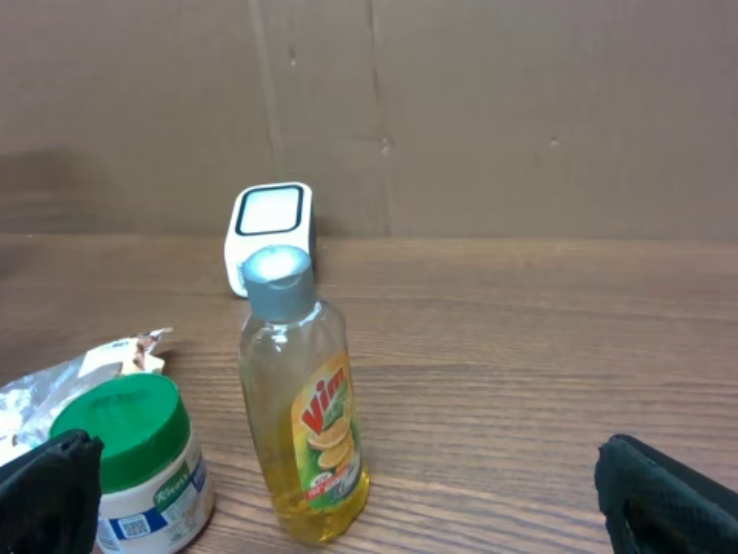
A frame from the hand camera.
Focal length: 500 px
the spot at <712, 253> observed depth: 53 cm
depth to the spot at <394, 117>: 58 cm
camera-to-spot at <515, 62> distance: 52 cm
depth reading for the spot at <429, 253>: 60 cm
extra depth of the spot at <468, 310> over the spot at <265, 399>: 24 cm
